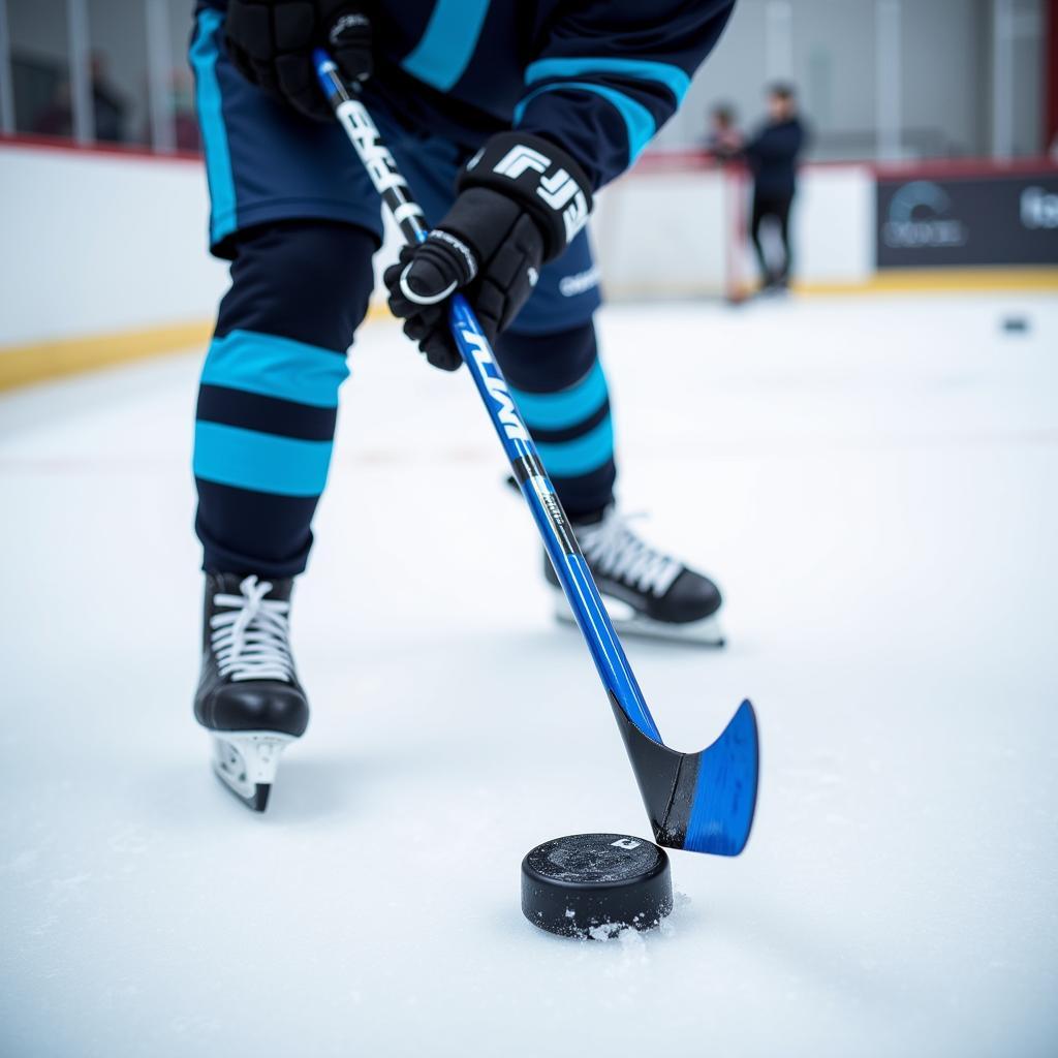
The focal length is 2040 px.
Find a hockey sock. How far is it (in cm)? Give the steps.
Position in the image: (276, 391)
Endpoints: (238, 571), (311, 222)
Apparent size = √((311 - 238)² + (571 - 222)²) = 357 px
Physical size ≈ 42.5 cm
Distance = focal length × physical size / apparent size = 2040 × 42.5 / 357 = 242.9 cm
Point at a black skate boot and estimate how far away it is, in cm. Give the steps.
Position in the image: (248, 681)
Endpoints: (244, 578), (256, 810)
Apparent size = √((256 - 244)² + (810 - 578)²) = 232 px
Physical size ≈ 27.0 cm
Distance = focal length × physical size / apparent size = 2040 × 27.0 / 232 = 237.4 cm
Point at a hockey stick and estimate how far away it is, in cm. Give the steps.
Position in the image: (662, 773)
Endpoints: (319, 55), (733, 854)
Apparent size = √((733 - 319)² + (854 - 55)²) = 900 px
Physical size ≈ 91.7 cm
Distance = focal length × physical size / apparent size = 2040 × 91.7 / 900 = 207.9 cm
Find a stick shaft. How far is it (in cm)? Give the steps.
Position in the image: (498, 415)
Endpoints: (318, 51), (652, 739)
Apparent size = √((652 - 318)² + (739 - 51)²) = 765 px
Physical size ≈ 82.8 cm
Distance = focal length × physical size / apparent size = 2040 × 82.8 / 765 = 220.8 cm
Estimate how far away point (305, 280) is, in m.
2.41
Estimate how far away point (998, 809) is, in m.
2.24
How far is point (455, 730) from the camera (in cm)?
257.7
